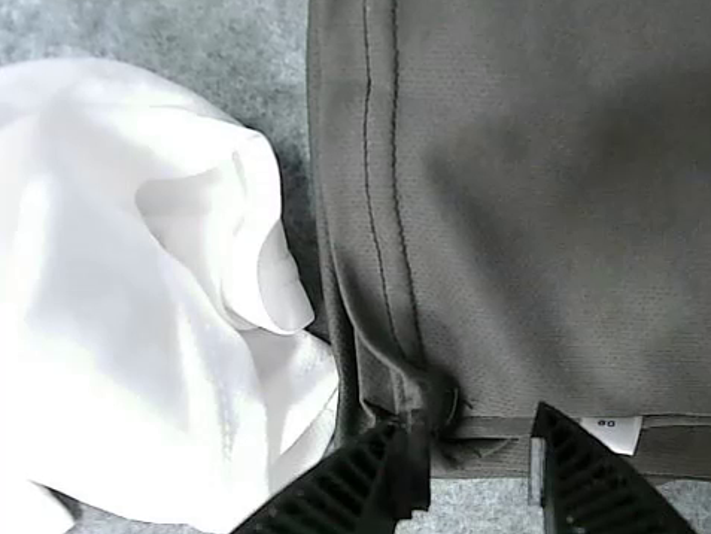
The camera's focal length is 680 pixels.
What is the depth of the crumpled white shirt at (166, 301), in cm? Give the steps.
Physical size ≈ 10.3 cm
Endpoints: (166, 81), (166, 522)
Size in pixels = 522 - 81 = 441 px
Depth = focal length * physical size / size in pixels = 680 * 10.3 / 441 = 15.9 cm
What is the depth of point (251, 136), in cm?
16.2
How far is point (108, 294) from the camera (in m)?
0.141
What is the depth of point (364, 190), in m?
0.159
